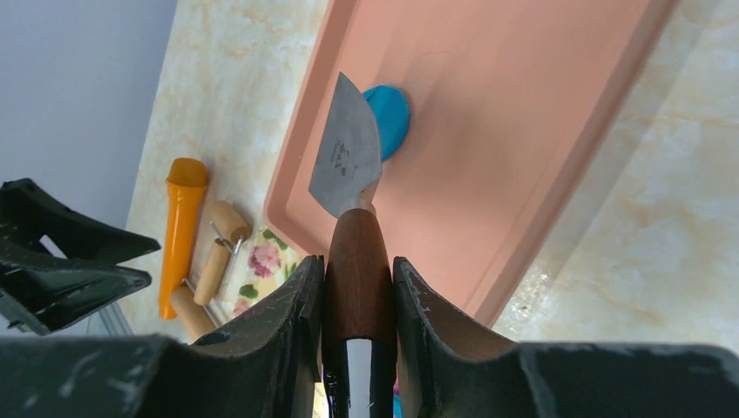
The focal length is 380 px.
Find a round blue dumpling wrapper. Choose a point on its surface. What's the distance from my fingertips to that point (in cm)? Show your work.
Where the fingertips would meet: at (359, 263), depth ≈ 14.9 cm
Round blue dumpling wrapper: at (386, 99), depth ≈ 28.9 cm
Ahead = object depth - fingertip depth = 28.9 - 14.9 = 14.0 cm
Right of the fingertips ≈ 1.7 cm
Down from the fingertips ≈ -10.6 cm
Total distance = √(ahead² + right² + down²) = √(14.0² + 1.7² + (-10.6)²) = 17.6 cm
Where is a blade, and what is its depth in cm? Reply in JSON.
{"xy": [347, 170], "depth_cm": 22.0}
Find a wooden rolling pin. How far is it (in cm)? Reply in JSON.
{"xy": [191, 313], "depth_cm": 48.1}
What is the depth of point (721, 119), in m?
0.19
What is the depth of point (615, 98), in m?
0.21
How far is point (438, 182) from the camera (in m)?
0.28
